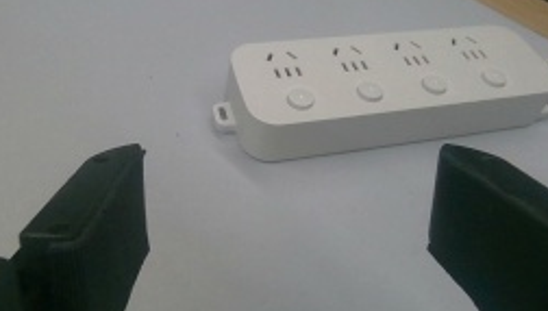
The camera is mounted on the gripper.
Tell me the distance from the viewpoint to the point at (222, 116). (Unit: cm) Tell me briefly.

Roughly 27.7 cm.

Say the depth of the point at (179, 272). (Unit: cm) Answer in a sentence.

It's roughly 21.7 cm from the lens.

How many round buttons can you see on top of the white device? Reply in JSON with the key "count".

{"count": 4}

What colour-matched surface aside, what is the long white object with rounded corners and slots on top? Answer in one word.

Powerstrip

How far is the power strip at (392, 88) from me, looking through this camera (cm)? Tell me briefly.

Depth: 27.6 cm.

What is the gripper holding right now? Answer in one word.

Nothing

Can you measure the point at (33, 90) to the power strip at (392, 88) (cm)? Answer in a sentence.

The distance is about 21.2 cm.

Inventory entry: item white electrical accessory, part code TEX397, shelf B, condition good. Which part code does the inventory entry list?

The part code is TEX397.

